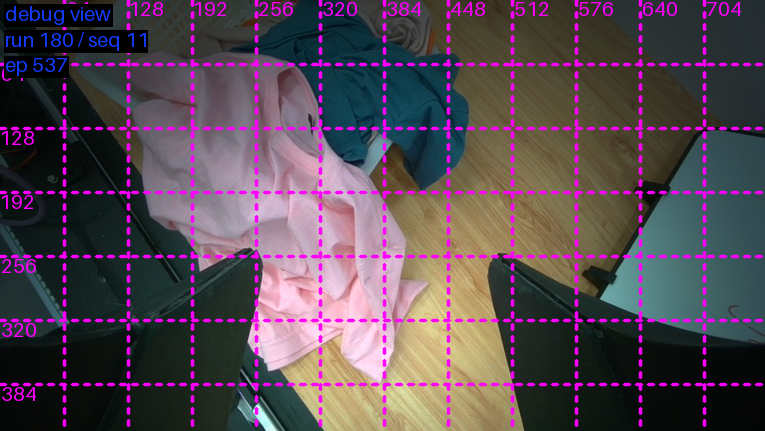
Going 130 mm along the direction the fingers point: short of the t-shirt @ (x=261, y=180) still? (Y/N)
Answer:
Y.
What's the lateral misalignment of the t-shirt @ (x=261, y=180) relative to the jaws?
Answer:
113 mm to the left.
